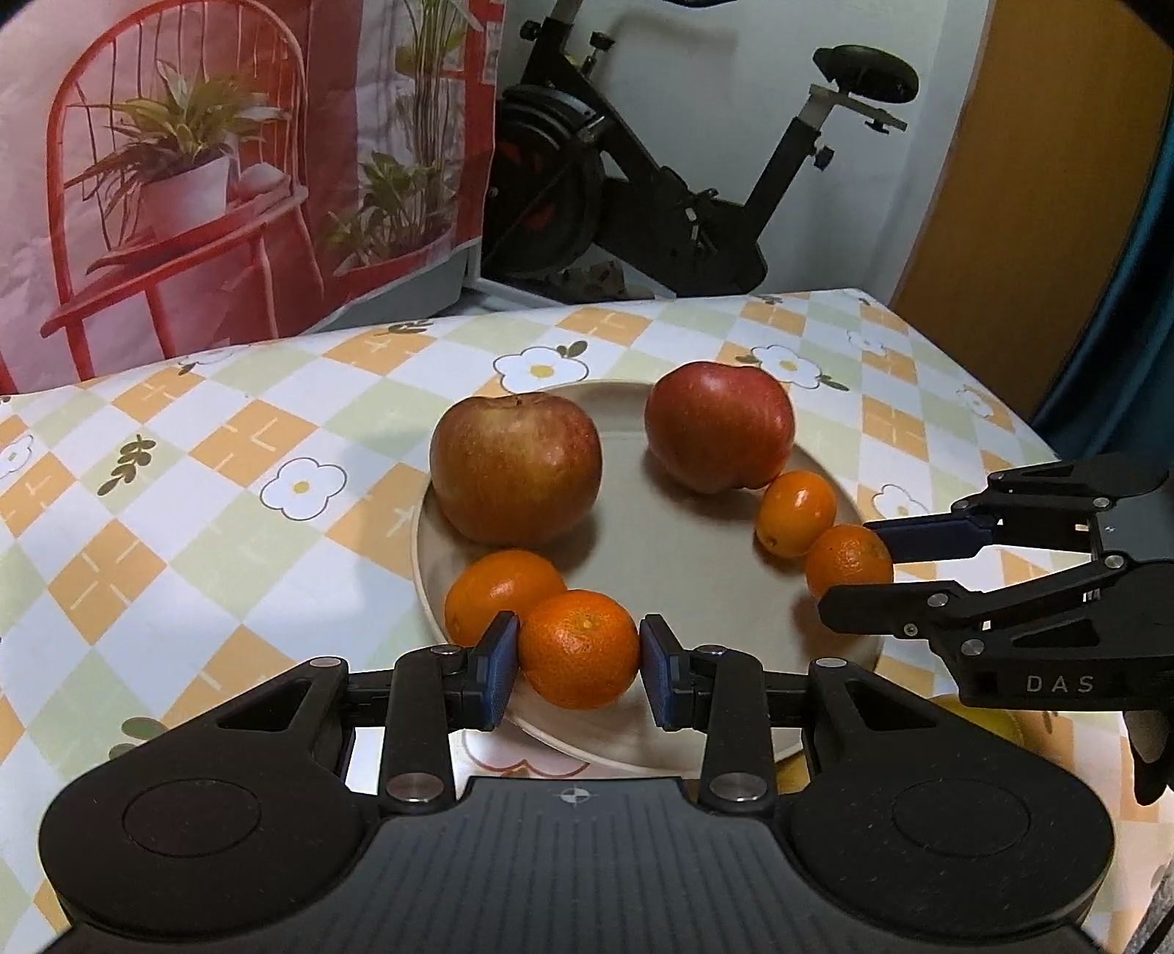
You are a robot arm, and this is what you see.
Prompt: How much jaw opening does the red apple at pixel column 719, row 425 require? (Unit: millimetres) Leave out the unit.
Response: 67

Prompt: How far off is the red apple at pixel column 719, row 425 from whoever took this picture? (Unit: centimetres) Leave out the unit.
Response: 22.3

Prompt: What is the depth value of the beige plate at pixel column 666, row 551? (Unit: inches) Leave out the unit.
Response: 9.2

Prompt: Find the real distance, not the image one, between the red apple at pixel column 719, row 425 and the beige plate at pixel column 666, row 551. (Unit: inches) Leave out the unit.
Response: 2.3

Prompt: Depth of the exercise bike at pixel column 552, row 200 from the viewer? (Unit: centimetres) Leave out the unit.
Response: 113.2

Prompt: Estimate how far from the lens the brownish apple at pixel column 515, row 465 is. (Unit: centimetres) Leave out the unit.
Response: 18.6

